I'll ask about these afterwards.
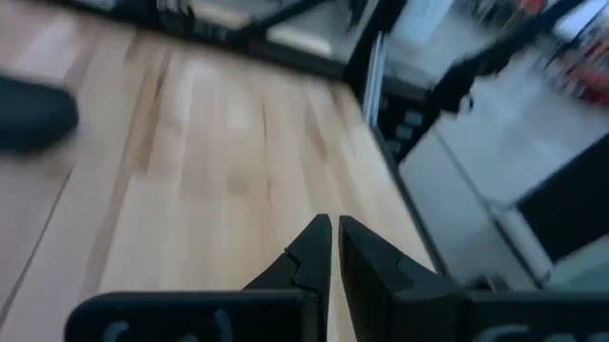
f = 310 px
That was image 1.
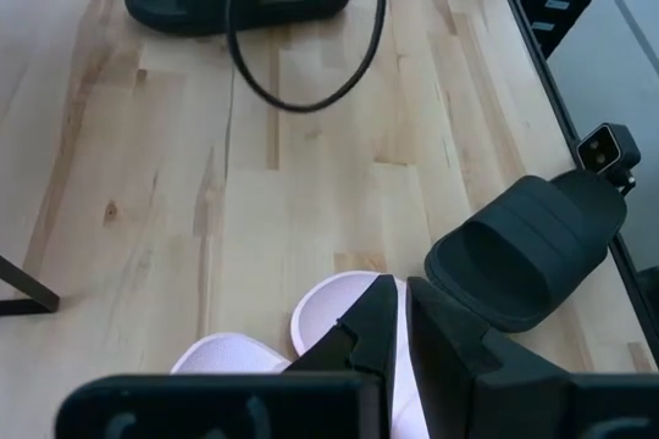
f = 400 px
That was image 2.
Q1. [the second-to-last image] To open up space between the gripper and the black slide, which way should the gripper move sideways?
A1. Right.

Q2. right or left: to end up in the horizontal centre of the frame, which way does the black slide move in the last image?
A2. Left.

